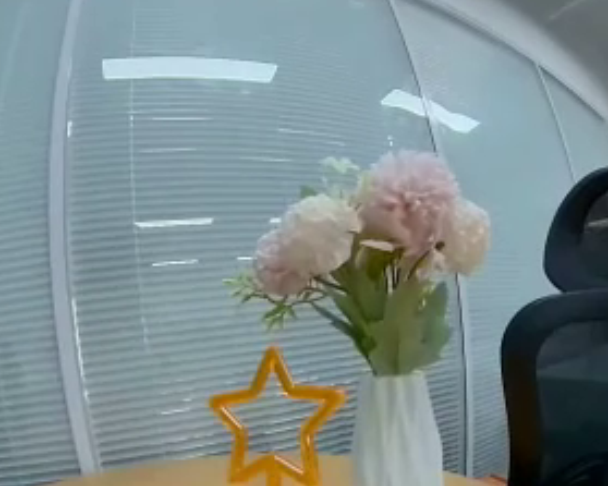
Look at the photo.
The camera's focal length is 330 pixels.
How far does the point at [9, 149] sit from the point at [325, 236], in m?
About 0.900 m
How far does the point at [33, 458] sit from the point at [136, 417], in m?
About 0.262 m
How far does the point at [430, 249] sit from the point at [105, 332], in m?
About 0.684 m
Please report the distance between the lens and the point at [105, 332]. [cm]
About 61.9 cm
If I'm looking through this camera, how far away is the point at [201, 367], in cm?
About 67.1 cm
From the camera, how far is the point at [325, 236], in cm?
About 16.6 cm
